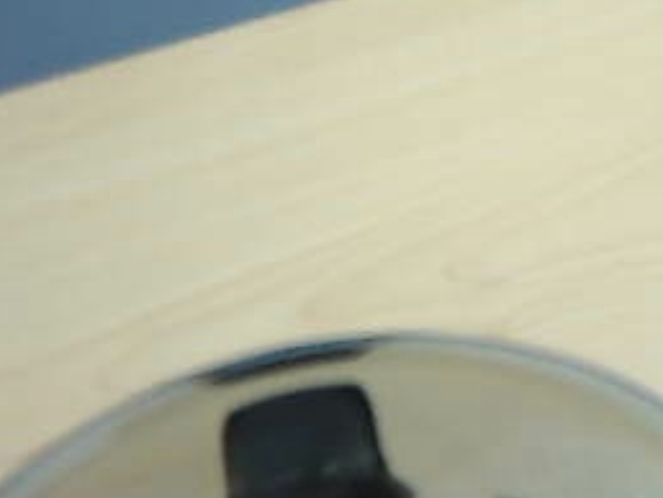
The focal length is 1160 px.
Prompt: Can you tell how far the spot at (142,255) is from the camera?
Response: 43.9 cm

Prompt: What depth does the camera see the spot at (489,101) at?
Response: 46.8 cm

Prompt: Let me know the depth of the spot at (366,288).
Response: 40.3 cm

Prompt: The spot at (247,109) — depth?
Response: 49.5 cm

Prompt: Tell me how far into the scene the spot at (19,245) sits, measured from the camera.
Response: 45.8 cm

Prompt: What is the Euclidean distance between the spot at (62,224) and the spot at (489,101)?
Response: 16.9 cm

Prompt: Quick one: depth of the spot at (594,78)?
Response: 46.6 cm

